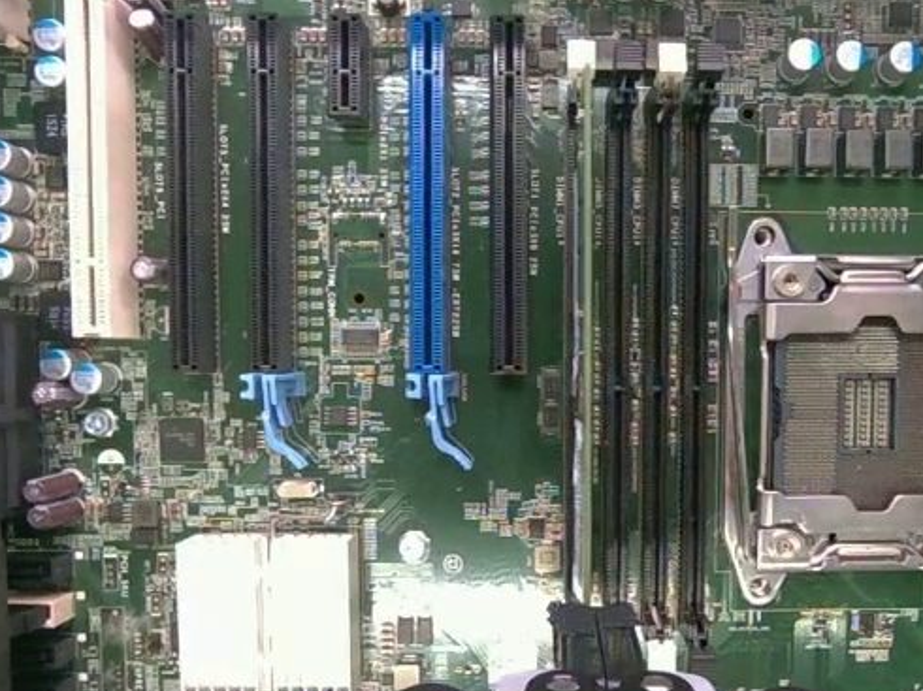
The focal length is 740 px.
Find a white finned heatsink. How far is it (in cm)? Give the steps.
Position in the image: (266, 605)
Edge pixels: (178, 619), (360, 619)
Size in pixels = 360 − 178 = 182 px
Actual size ≈ 4.6 cm
Depth = focal length × actual size / size in pixels = 740 × 4.6 / 182 = 18.7 cm
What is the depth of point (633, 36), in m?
0.194
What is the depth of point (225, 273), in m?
0.194
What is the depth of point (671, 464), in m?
0.197
